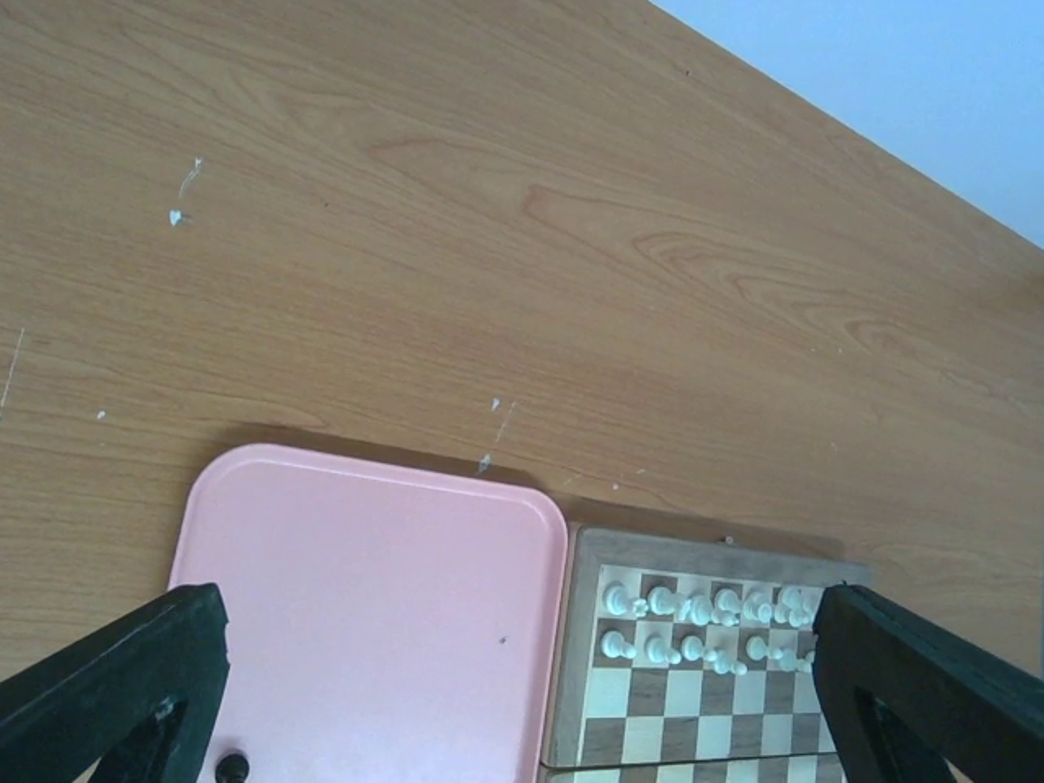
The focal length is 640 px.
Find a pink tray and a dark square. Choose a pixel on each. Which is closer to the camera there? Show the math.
Pink tray: pixel (393, 594), depth ≈ 36.2 cm
Dark square: pixel (646, 700), depth ≈ 40.9 cm
Comparison: 36.2 < 40.9
Answer: pink tray
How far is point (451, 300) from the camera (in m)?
0.394
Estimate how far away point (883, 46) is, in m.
0.500
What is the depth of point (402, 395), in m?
0.376
